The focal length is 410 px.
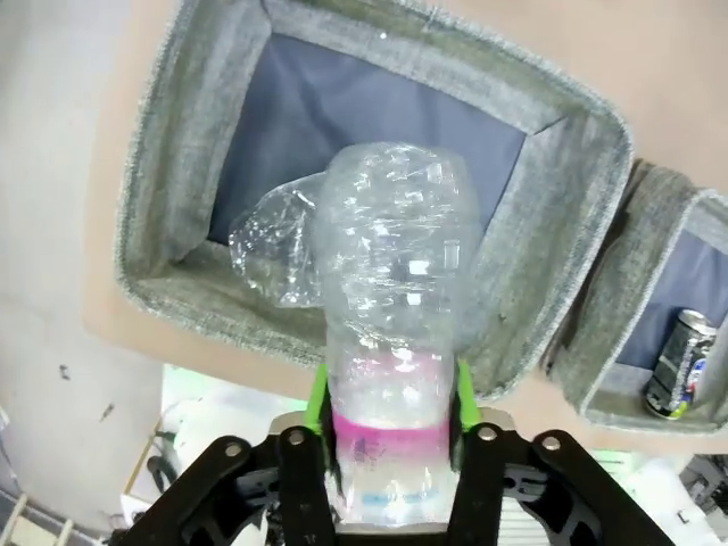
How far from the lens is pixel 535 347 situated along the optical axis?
264 millimetres

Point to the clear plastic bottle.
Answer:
[393,286]

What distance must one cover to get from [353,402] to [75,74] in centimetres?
145.3

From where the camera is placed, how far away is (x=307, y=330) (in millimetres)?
288

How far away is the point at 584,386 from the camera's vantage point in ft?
0.97

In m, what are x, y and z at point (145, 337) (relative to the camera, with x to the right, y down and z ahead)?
(-0.208, 0.054, 0.344)

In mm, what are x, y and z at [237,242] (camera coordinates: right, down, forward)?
(-87, -24, 264)

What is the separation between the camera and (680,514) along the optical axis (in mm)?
516

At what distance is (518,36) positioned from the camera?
0.855ft

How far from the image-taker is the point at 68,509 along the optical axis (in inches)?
68.94

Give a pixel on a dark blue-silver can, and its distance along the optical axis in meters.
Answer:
(679,364), 0.333 meters

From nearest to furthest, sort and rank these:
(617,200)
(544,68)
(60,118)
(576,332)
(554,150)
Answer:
1. (544,68)
2. (617,200)
3. (554,150)
4. (576,332)
5. (60,118)

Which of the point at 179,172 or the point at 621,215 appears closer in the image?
the point at 179,172

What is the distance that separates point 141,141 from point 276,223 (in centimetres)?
10.3

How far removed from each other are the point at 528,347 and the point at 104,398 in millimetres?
1751

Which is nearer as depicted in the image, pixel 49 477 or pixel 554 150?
pixel 554 150

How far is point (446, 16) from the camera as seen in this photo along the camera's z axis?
0.594 ft

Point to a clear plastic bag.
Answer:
[274,256]

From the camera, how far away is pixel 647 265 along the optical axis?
0.26 meters

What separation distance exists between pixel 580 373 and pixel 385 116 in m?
0.26
